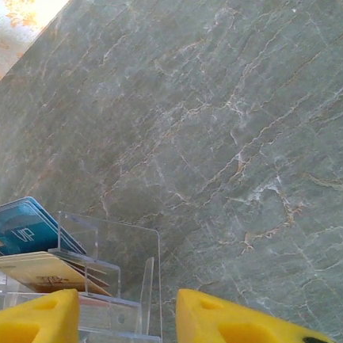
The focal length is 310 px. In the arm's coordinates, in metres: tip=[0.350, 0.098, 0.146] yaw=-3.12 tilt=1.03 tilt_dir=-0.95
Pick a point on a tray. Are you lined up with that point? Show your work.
Tray: pixel (124, 254)
Where the gripper would land, going straight down: (278, 298)
Error right in the picture ≈ -0.122 m
Error up in the picture ≈ 0.037 m
Picture right, in the arm's axes = (cos(yaw), sin(yaw)) = (cos(-3.12), sin(-3.12)) = (-1.000, -0.022)
Picture up, in the arm's axes = (-sin(yaw), cos(yaw)) = (0.022, -1.000)
Move = error right · picture right + error up · picture up = -0.122 · (-1.000, -0.022) + 0.037 · (0.022, -1.000) = (0.123, -0.034) m
Goal = tip + move = (0.350, 0.098) + (0.123, -0.034) = (0.473, 0.064) m
Length of the move = √(0.123² + (-0.034)²) = 0.128 m
Lined up (within 0.02 m)? 0.128 ≥ 0.02, so no
